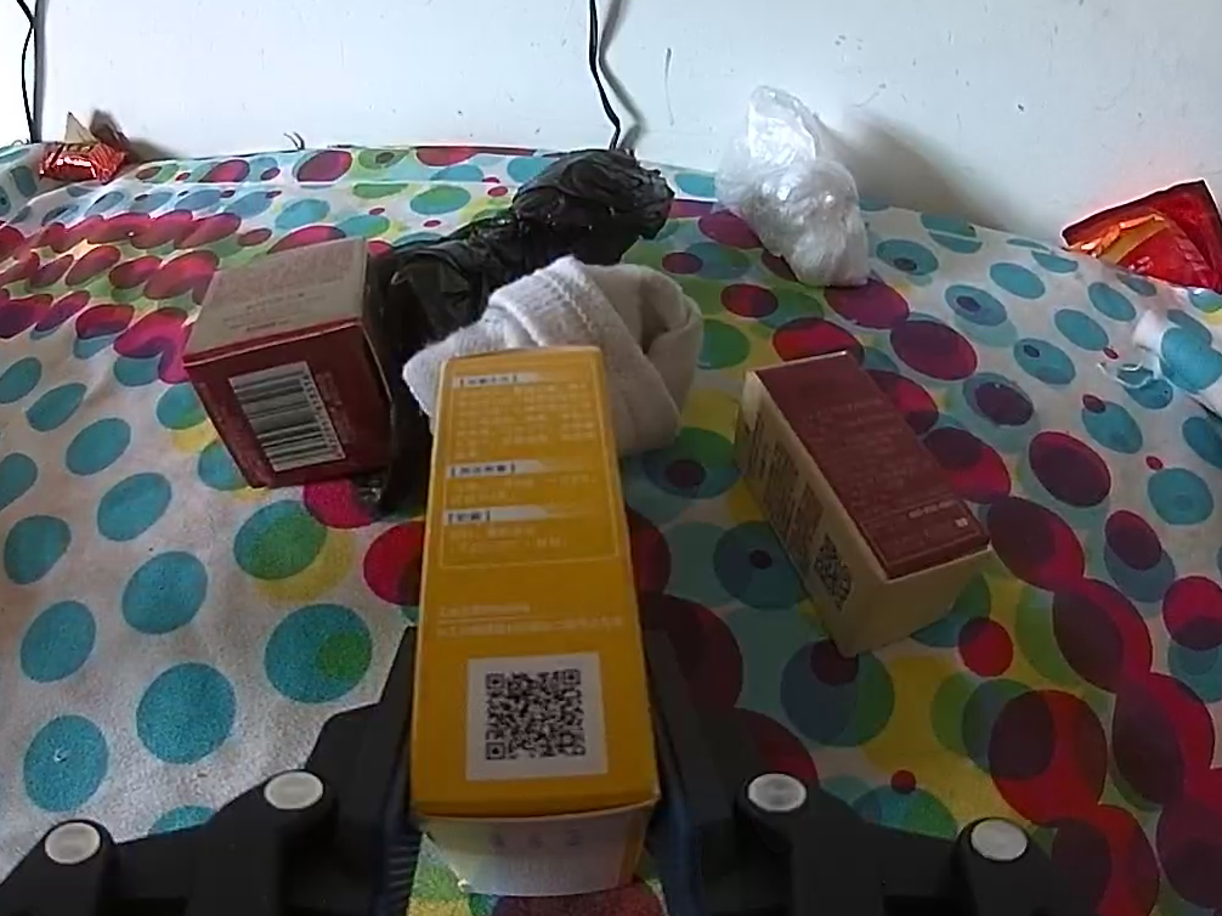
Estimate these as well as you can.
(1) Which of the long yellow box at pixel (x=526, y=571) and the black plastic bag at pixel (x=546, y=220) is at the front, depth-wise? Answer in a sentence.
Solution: The closer one is the long yellow box.
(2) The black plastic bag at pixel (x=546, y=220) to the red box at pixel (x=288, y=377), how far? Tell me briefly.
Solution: Best guess: 8.4 cm.
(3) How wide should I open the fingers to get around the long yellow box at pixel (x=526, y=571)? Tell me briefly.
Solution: Best guess: 3.0 cm.
